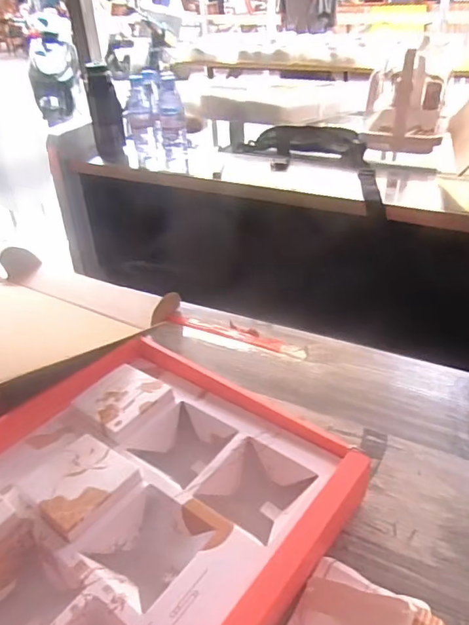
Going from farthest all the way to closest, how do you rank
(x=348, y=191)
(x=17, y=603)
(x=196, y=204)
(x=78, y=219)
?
(x=196, y=204) → (x=78, y=219) → (x=348, y=191) → (x=17, y=603)

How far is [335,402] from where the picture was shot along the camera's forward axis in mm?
631

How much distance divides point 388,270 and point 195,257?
789 millimetres

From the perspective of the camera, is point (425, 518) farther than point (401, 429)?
No

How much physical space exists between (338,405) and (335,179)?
627 mm

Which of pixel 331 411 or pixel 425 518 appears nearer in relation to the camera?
pixel 425 518

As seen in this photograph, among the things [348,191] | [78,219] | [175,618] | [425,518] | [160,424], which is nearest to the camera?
[175,618]

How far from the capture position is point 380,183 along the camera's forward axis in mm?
1207

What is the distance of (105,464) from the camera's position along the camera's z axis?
19.51 inches

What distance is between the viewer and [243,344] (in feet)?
2.466

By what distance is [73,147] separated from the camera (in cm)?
130.8

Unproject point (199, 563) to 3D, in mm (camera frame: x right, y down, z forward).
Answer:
(-30, 211, 416)

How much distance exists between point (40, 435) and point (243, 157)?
85.1 cm

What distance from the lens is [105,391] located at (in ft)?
1.914

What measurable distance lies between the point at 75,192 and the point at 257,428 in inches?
41.99

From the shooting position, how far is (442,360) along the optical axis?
3.853ft

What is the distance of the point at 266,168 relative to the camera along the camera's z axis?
3.784 feet

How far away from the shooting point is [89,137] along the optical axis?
1339 mm

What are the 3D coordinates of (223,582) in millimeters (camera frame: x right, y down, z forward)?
(-9, 218, 399)

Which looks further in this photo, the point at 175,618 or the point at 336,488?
the point at 336,488

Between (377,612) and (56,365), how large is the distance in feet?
1.402

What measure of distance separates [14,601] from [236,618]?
0.210 meters

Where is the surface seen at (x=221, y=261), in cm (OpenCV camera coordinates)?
(-4.8, -19.3, 185.2)
